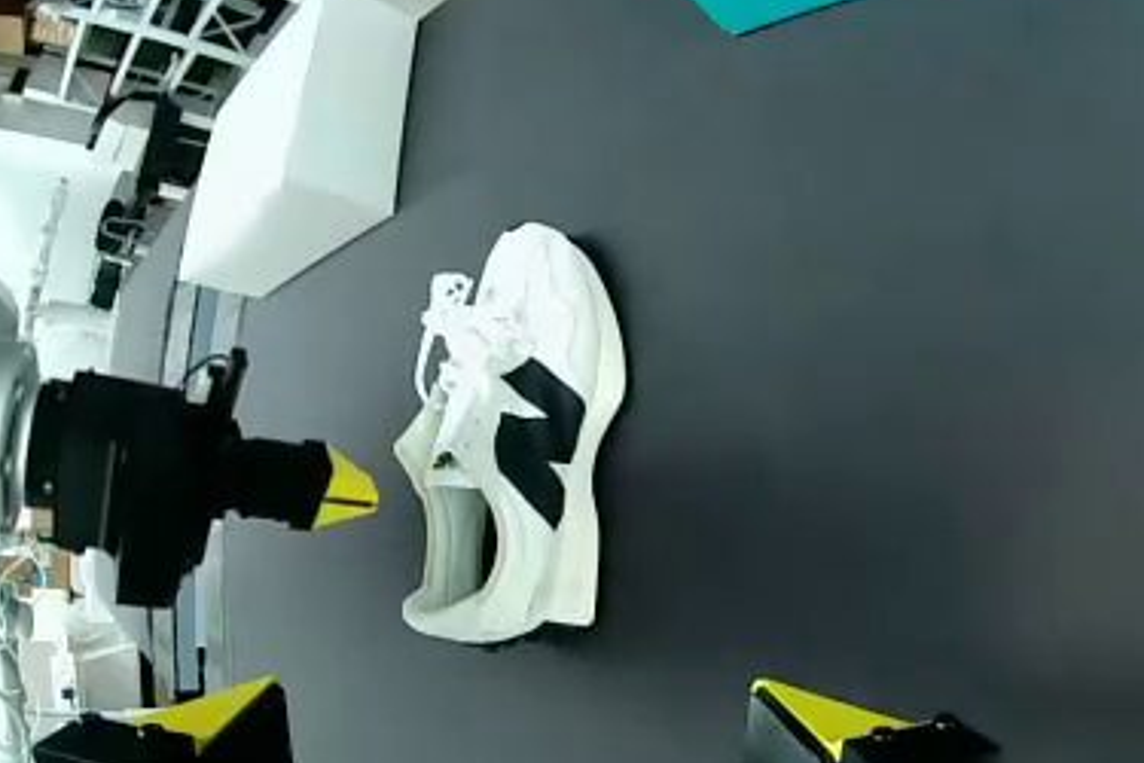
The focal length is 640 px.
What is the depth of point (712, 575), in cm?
36.7
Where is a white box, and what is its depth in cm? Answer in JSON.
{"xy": [303, 157], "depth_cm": 57.3}
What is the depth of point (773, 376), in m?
0.348
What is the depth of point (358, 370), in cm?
68.2
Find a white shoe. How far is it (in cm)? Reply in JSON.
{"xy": [498, 447], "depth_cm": 38.1}
